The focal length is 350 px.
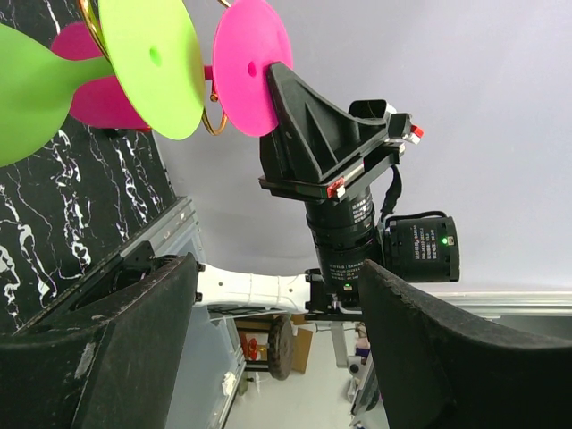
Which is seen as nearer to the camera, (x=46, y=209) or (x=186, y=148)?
(x=46, y=209)

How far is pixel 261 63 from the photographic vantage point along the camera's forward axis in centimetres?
20.5

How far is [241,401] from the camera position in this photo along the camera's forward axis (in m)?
2.442

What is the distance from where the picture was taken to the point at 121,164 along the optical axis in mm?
613

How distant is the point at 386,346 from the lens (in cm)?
10.7

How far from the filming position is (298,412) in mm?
2323

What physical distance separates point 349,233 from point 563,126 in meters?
0.535

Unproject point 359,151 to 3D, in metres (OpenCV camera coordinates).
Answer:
(0.060, -0.049, 0.262)

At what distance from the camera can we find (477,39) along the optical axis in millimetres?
544

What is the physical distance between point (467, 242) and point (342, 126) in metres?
0.585

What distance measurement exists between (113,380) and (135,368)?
0.011m

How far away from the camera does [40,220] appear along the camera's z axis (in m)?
0.454

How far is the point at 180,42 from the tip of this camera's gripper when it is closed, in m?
0.115

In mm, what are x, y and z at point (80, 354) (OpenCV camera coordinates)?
(-36, 25, 63)

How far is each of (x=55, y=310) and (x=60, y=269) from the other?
2.17 inches

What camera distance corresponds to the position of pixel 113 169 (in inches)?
23.22

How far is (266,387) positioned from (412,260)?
252.7 cm

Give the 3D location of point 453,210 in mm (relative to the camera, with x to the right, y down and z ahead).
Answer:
(347, -13, 694)

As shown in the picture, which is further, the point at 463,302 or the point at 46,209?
the point at 463,302

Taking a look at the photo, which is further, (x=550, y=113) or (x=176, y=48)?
(x=550, y=113)

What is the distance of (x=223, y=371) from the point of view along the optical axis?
942 mm

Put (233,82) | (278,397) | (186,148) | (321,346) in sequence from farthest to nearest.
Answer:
(321,346) > (278,397) > (186,148) > (233,82)

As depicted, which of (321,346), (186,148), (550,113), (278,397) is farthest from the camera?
(321,346)

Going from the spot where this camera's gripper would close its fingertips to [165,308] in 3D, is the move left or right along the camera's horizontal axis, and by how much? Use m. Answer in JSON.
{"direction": "left", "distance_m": 0.034}

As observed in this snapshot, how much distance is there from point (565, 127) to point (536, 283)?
0.339m

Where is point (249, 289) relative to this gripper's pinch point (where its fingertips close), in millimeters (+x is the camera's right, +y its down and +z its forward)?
(-46, 97, 412)

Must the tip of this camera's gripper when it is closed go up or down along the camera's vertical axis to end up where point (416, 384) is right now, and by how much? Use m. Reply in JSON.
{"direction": "down", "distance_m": 0.022}
